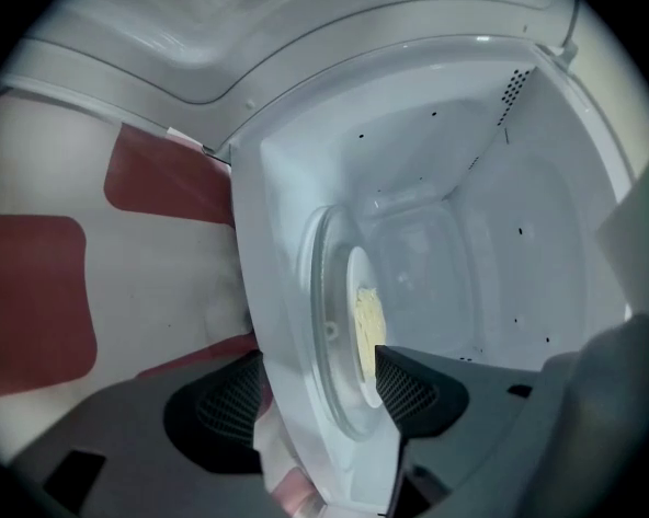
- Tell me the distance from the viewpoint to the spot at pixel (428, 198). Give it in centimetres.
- 24.8 cm
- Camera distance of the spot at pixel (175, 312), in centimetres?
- 6.3 cm
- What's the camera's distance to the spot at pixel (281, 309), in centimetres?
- 7.7 cm
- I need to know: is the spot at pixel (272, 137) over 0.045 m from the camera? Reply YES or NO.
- YES
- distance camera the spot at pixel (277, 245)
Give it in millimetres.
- 82 mm
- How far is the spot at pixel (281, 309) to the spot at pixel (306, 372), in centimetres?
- 3.6 cm
